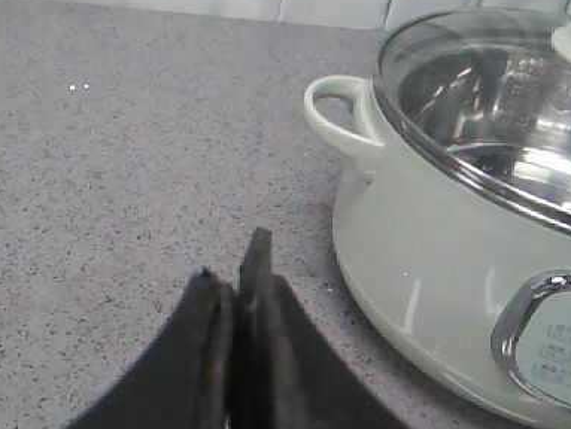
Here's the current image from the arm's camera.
what depth is the pot at (467, 252) at
(Unit: cm)
33.5

Estimate, in the real 3D scene, the distance from the pot at (467, 252) to the spot at (169, 222). (Unit: cm)
21.6

If you measured from the camera, would the spot at (158, 325) or the spot at (452, 282) be closer?
spot at (452, 282)

Is the spot at (559, 297) farther from the camera than the spot at (483, 388), or is it the other way around?
spot at (483, 388)

